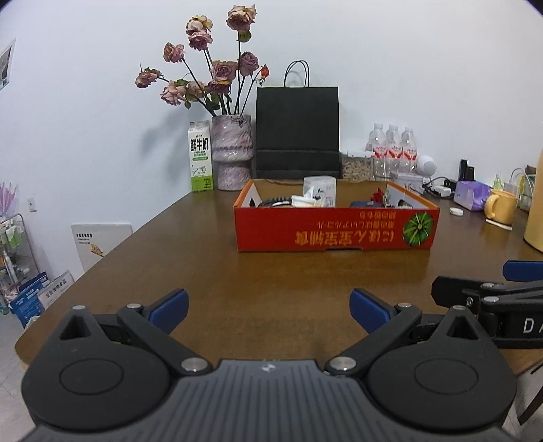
[INFO] camera range gap the surface at (146, 50) over the red cardboard box at (334, 231): 14.9 inches.
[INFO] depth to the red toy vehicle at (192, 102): Not found.
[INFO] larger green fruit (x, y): No larger green fruit in view.
